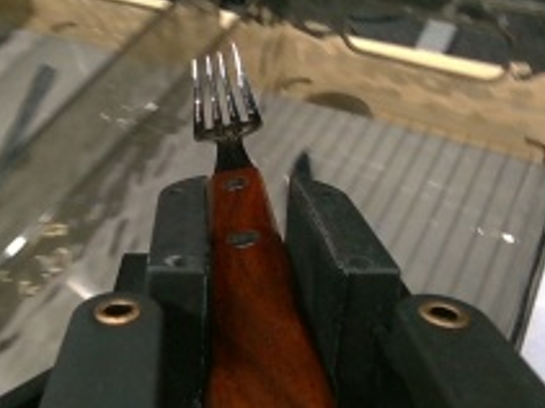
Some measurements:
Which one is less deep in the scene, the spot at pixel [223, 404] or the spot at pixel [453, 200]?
spot at pixel [223, 404]
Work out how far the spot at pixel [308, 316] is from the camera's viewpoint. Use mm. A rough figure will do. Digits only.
87
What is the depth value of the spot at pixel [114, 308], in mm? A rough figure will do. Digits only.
70
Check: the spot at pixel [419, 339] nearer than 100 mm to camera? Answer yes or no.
Yes
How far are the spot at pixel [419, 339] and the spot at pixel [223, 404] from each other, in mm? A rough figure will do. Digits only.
25
